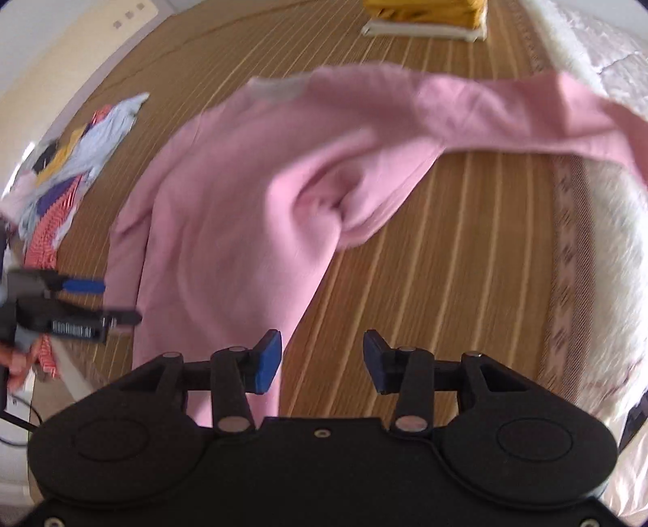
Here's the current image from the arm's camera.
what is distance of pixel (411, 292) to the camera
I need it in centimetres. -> 20.9 centimeters.
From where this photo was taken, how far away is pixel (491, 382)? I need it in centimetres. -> 7.3 centimeters.
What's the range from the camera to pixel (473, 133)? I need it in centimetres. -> 22.6 centimeters.
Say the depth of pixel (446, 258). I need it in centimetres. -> 20.9 centimeters.
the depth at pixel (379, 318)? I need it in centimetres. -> 21.0 centimeters.
